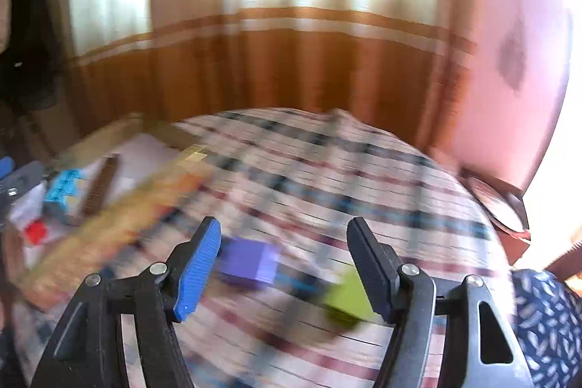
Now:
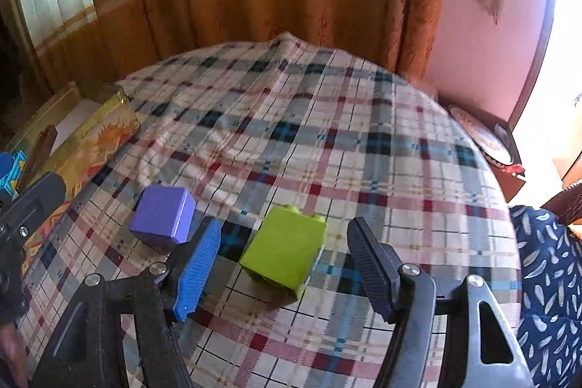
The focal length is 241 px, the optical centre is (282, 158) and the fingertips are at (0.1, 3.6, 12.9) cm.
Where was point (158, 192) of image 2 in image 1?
[243, 244]
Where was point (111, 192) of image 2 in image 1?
[185, 233]
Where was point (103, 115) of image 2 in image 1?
[185, 164]
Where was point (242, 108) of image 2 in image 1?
[308, 177]
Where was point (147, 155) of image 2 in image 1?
[222, 206]
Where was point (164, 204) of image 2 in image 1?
[248, 254]
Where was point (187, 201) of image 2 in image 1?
[267, 253]
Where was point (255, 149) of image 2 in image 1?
[322, 216]
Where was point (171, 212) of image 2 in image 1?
[254, 261]
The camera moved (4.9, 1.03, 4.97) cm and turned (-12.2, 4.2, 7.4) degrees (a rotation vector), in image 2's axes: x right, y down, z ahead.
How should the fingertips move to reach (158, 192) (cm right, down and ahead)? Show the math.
Same point in image 1: (243, 244)
Lens distortion: too large to triangulate
Depth ≈ 15.0 cm
Right of the camera ≈ -8.6 cm
Down from the camera ≈ 2.4 cm
From the fingertips = (right, down, depth) - fingertips = (-8.6, 2.4, 15.0) - (0.1, 3.6, 12.9) = (-8.7, -1.2, 2.1) cm
If I closed now, would that point be between the fingertips? no
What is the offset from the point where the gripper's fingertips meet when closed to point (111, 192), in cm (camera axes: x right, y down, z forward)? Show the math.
Same point in image 1: (185, 233)
Lens distortion: too large to triangulate
Depth ≈ 17.9 cm
Right of the camera ≈ -15.8 cm
Down from the camera ≈ 3.1 cm
From the fingertips = (right, down, depth) - fingertips = (-15.8, 3.1, 17.9) - (0.1, 3.6, 12.9) = (-15.9, -0.5, 5.0) cm
If I closed now, would that point be between the fingertips? no
